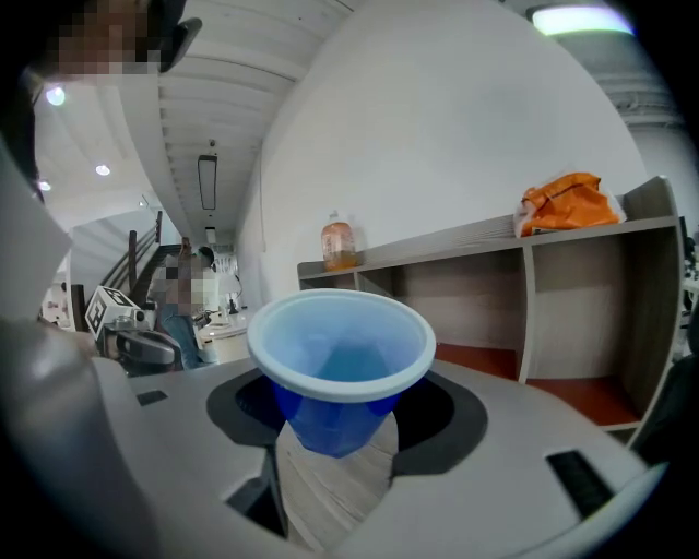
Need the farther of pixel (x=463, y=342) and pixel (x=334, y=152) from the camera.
pixel (x=334, y=152)

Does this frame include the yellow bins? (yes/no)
No.

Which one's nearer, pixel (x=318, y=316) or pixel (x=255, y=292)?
pixel (x=318, y=316)

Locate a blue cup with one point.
(x=341, y=347)

